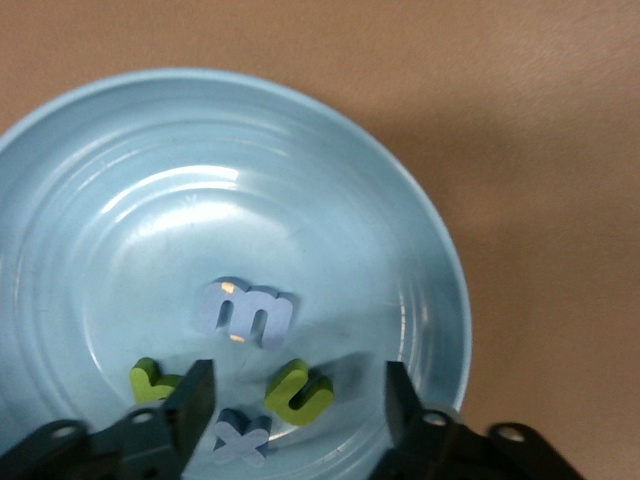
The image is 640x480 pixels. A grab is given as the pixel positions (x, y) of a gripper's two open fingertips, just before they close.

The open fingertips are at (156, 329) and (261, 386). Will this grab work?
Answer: No

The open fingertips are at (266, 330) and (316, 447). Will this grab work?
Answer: No

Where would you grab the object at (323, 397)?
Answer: [[256, 370], [335, 414]]

